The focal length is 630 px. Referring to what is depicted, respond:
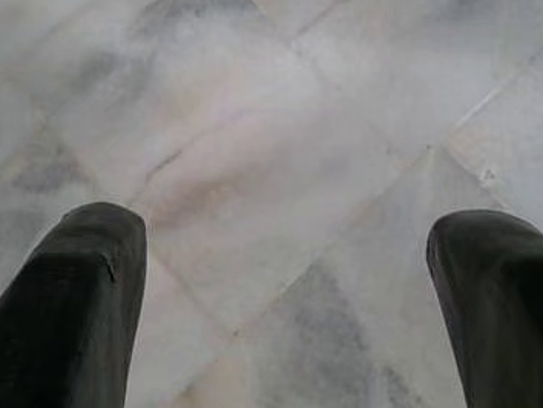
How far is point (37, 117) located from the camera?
772 millimetres

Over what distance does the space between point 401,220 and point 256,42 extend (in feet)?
0.835

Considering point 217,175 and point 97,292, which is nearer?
point 97,292

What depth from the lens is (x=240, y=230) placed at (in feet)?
2.323

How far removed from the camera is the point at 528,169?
0.643m

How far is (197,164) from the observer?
71.9cm

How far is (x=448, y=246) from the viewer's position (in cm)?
9.1

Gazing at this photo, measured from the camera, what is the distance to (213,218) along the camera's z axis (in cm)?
71.5

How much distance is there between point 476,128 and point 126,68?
0.403 m

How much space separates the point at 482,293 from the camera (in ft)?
0.264

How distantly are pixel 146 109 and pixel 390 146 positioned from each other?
0.285m

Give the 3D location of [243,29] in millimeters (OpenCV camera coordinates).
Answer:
(-32, -198, 709)

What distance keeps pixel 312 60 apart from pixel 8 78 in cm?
39.2

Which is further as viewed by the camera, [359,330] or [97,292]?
[359,330]

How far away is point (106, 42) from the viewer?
2.456 ft

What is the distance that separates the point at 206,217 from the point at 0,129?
0.301 m

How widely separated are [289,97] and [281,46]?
0.190 ft

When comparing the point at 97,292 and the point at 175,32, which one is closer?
the point at 97,292

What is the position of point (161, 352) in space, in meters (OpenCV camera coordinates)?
(-0.127, 0.172, 0.729)

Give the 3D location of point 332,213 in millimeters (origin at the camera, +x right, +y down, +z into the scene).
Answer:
(66, 11, 686)

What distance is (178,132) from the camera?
724mm
